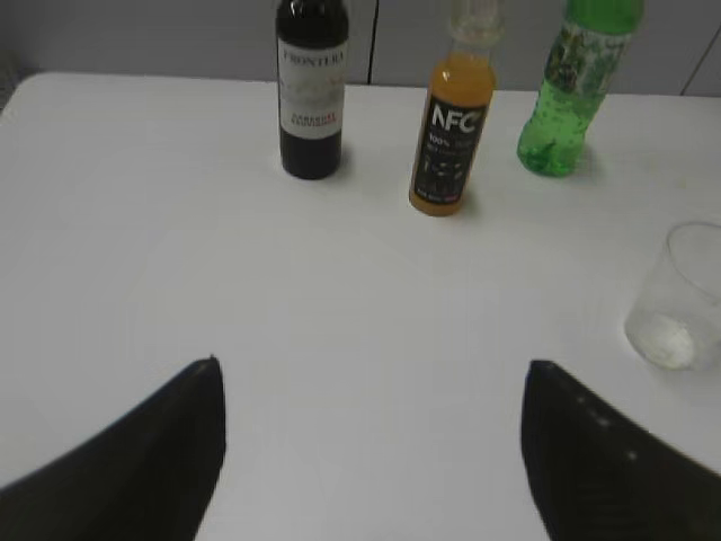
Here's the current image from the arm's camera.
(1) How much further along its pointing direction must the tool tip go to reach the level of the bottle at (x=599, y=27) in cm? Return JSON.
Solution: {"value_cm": 39.0}
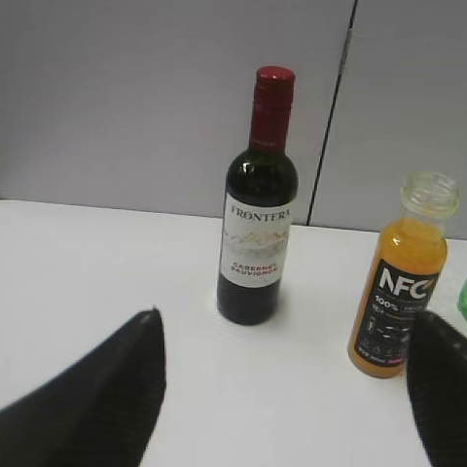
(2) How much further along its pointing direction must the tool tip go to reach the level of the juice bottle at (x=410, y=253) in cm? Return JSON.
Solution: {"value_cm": 22.2}
